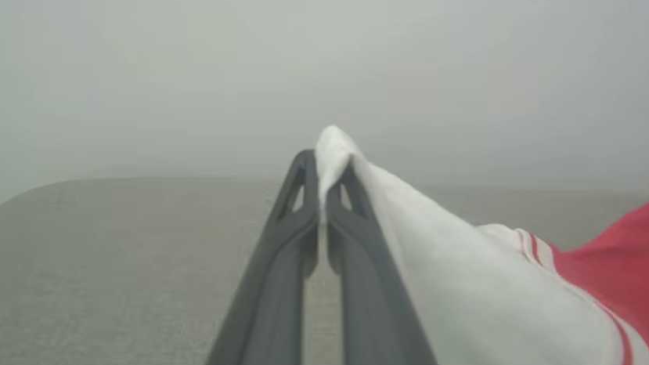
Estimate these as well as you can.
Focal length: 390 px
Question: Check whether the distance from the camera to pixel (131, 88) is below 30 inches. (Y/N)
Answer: Y.

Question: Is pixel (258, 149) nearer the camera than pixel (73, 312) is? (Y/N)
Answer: N.

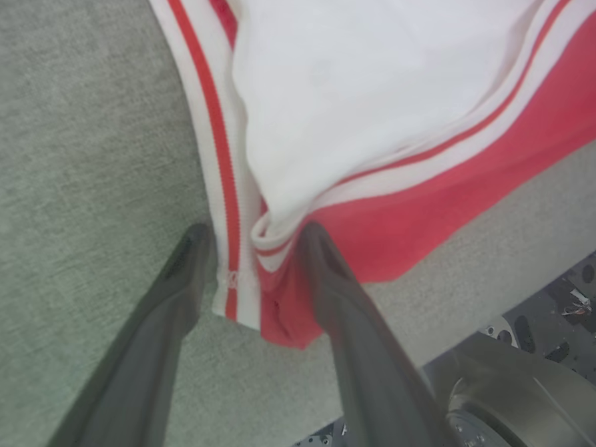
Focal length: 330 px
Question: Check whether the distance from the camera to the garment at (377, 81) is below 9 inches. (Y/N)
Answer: Y.

